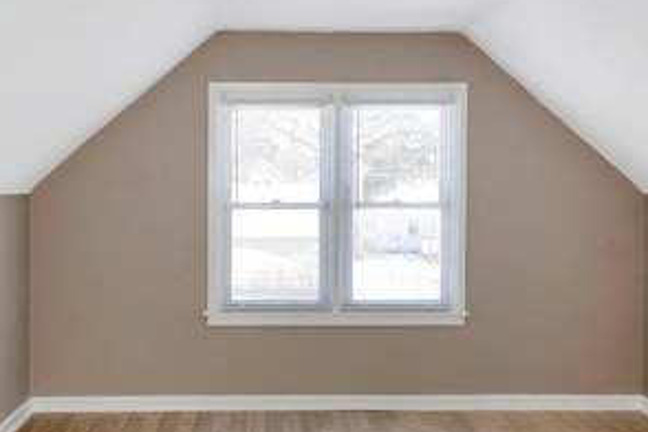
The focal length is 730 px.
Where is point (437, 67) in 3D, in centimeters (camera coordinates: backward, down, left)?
(-494, -99, -74)

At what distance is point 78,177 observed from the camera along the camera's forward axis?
4.71 meters

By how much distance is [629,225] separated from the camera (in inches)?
200

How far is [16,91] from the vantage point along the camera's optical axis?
304 cm

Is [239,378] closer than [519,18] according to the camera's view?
No

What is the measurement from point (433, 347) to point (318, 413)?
884 millimetres

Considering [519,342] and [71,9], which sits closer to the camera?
[71,9]

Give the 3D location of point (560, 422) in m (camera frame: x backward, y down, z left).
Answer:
(-4.79, 1.31, -1.49)

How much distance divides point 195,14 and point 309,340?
2.24 m

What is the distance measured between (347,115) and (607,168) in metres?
1.78

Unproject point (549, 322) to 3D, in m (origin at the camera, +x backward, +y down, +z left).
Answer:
(-5.00, 0.71, -1.49)

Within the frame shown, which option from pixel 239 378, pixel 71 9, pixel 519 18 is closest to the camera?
pixel 71 9

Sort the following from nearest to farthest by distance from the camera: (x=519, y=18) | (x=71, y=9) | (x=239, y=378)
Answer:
(x=71, y=9), (x=519, y=18), (x=239, y=378)

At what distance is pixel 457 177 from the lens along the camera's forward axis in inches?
196

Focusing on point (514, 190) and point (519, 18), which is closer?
point (519, 18)

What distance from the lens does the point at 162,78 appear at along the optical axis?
4.74m

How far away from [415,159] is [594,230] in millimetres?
1267

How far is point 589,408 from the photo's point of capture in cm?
502

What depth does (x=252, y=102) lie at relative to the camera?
192 inches

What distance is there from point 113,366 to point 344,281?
1653 millimetres

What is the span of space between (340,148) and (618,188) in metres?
1.88

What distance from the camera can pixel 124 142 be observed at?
474cm

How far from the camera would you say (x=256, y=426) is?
14.8 ft
